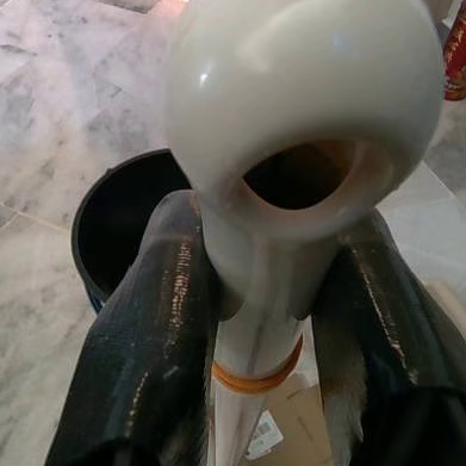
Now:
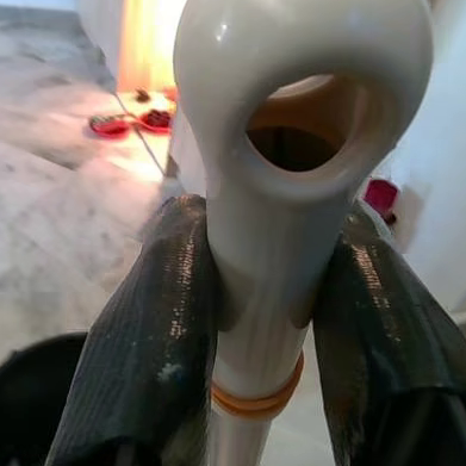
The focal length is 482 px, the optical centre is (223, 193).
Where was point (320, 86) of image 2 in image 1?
moved
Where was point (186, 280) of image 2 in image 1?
on the gripper
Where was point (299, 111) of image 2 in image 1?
moved
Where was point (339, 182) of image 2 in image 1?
moved
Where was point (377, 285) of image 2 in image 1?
on the gripper
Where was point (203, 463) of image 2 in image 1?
on the gripper
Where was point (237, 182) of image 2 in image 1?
moved
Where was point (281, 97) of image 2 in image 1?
moved
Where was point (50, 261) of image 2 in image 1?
[135, 103]
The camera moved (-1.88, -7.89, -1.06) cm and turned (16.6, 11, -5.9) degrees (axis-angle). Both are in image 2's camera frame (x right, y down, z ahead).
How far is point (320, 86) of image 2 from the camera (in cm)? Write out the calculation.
In image 1: it moved, so can't triangulate
Depth ≈ 6.5 cm
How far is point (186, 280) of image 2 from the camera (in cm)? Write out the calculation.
In image 1: it moves with the camera, so can't triangulate
Depth ≈ 6.9 cm
